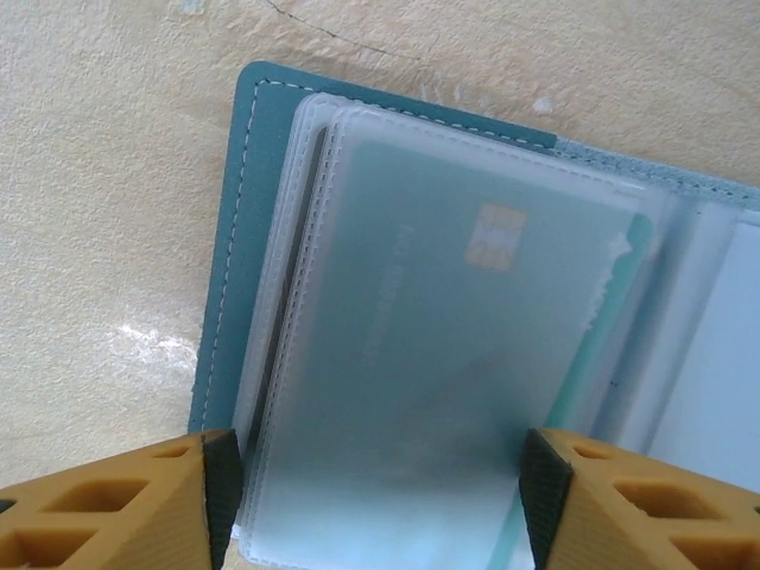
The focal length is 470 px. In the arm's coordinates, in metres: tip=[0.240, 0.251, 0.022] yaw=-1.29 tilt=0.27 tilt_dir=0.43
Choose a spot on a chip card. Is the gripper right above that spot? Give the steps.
Chip card: pixel (474, 356)
Spot straight below the gripper: (380, 450)
Error right in the image ≈ 0.017 m
Error up in the image ≈ 0.021 m
Image right, in the arm's axes = (cos(yaw), sin(yaw)) = (cos(-1.29), sin(-1.29)) = (0.277, -0.961)
Image up, in the arm's axes = (-sin(yaw), cos(yaw)) = (0.961, 0.277)
Move = error right * image right + error up * image up = 0.017 * (0.277, -0.961) + 0.021 * (0.961, 0.277) = (0.025, -0.011) m
Goal = tip + move = (0.240, 0.251) + (0.025, -0.011) = (0.265, 0.240) m
Distance to move = sqrt(0.025^2 + (-0.011)^2) = 0.027 m
Lined up (within 0.02 m)? 0.027 >= 0.02, so no
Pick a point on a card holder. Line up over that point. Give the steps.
Card holder: pixel (220, 333)
Spot straight below the gripper: (380, 450)
Error right in the image ≈ -0.033 m
Error up in the image ≈ 0.023 m
Image right, in the arm's axes = (cos(yaw), sin(yaw)) = (cos(-1.29), sin(-1.29)) = (0.277, -0.961)
Image up, in the arm's axes = (-sin(yaw), cos(yaw)) = (0.961, 0.277)
Move = error right * image right + error up * image up = -0.033 * (0.277, -0.961) + 0.023 * (0.961, 0.277) = (0.013, 0.038) m
Goal = tip + move = (0.240, 0.251) + (0.013, 0.038) = (0.253, 0.289) m
Distance to move = sqrt(0.013^2 + 0.038^2) = 0.040 m
Lined up before the move (within 0.02 m)? 0.040 >= 0.02, so no
